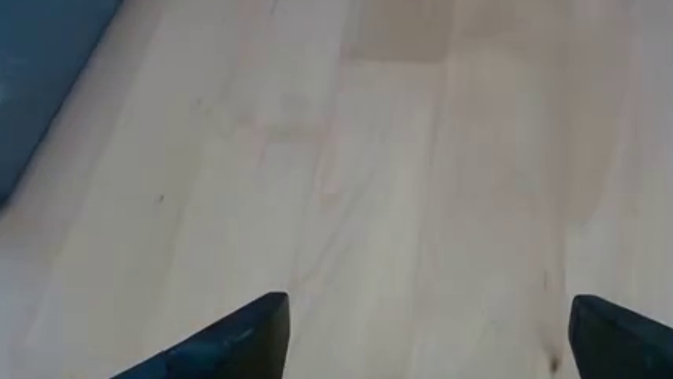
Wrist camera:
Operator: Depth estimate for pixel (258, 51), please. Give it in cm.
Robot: 23 centimetres
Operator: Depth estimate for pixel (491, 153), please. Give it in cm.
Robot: 18 centimetres
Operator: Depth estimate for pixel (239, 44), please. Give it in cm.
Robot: 24 centimetres
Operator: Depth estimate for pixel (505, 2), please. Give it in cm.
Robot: 21 centimetres
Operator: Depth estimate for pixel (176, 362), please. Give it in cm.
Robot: 7 centimetres
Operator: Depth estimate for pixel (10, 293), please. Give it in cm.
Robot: 20 centimetres
